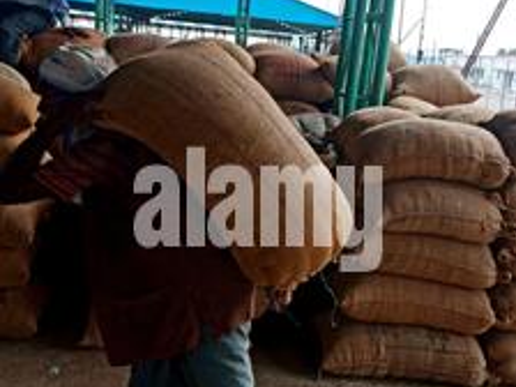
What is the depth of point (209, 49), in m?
1.752
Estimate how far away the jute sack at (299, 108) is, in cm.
495.7
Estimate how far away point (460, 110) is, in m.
3.523
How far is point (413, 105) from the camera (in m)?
4.381
